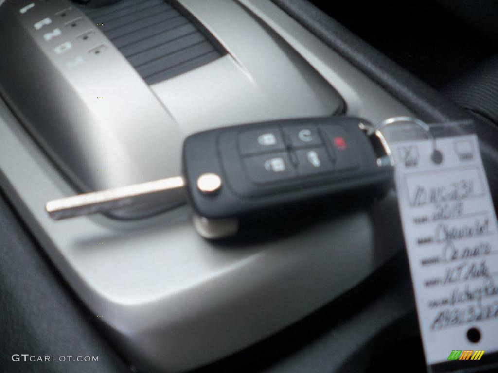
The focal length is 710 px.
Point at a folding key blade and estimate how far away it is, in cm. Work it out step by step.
Position in the image: (118, 199)
Edges: (45, 210), (184, 186)
Span in pixels = √((184 − 45)² + (210 − 186)²) = 141 px
True span ≈ 4.9 cm
Distance = focal length × true span ÷ span in pixels = 710 × 4.9 ÷ 141 = 24.7 cm
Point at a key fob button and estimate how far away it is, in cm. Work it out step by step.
Position in the image: (269, 167)
Edges: (245, 168), (293, 167)
Span in pixels = √((293 − 245)² + (168 − 167)²) = 48 px
True span ≈ 1.7 cm
Distance = focal length × true span ÷ span in pixels = 710 × 1.7 ÷ 48 = 25.1 cm
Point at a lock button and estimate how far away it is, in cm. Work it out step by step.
Position in the image: (261, 141)
Edges: (239, 144), (282, 139)
Span in pixels = √((282 − 239)² + (144 − 139)²) = 43 px
True span ≈ 1.6 cm
Distance = focal length × true span ÷ span in pixels = 710 × 1.6 ÷ 43 = 26.4 cm
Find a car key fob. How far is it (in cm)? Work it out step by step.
Position in the image: (257, 171)
Edges: (45, 206), (386, 149)
Span in pixels = √((386 − 45)² + (206 − 149)²) = 346 px
True span ≈ 12.3 cm
Distance = focal length × true span ÷ span in pixels = 710 × 12.3 ÷ 346 = 25.2 cm
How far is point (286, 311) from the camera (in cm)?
26.8
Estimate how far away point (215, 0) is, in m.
0.326
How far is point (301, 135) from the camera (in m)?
0.261
